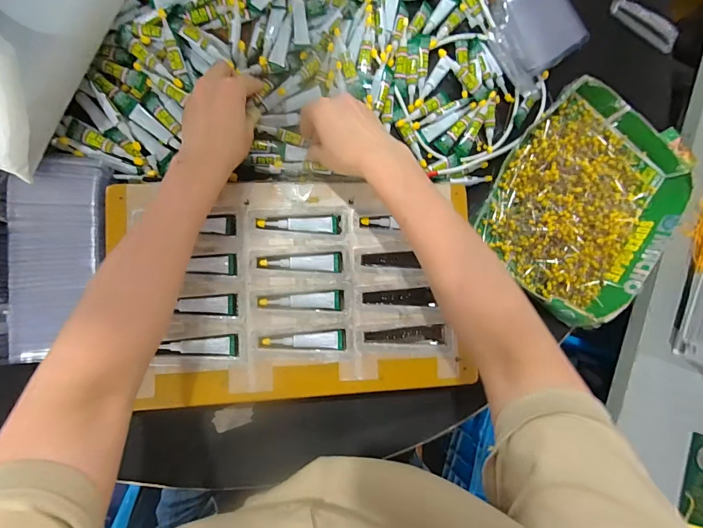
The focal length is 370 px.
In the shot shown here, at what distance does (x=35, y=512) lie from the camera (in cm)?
17.5

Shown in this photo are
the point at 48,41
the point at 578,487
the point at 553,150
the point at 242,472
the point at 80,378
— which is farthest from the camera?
the point at 553,150

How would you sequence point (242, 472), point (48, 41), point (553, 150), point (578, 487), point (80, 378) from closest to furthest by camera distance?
point (578, 487)
point (80, 378)
point (48, 41)
point (242, 472)
point (553, 150)

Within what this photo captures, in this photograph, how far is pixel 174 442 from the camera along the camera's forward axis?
391mm

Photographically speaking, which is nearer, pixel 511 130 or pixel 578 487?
pixel 578 487

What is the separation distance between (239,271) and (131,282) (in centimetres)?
11.7

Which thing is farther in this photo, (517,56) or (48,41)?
(517,56)

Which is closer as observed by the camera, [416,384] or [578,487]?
[578,487]

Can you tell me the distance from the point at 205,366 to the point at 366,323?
6.76 inches

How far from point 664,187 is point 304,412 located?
1.780 ft

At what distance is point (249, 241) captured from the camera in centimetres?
38.2

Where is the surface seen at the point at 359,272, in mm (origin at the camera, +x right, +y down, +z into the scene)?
(8, 10, 401)

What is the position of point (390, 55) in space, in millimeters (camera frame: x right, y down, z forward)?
(45, -248, 447)

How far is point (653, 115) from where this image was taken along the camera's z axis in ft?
1.802

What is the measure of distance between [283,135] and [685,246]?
55.1 centimetres

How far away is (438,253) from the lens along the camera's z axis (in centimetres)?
31.6

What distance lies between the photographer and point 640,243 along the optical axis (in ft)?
1.597

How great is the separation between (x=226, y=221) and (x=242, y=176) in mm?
63

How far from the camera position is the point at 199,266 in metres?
0.372

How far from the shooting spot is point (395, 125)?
45.0cm

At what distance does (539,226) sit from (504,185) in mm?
65

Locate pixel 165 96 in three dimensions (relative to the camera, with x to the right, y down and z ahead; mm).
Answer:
(-202, -181, 393)

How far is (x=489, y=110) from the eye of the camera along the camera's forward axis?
18.44 inches
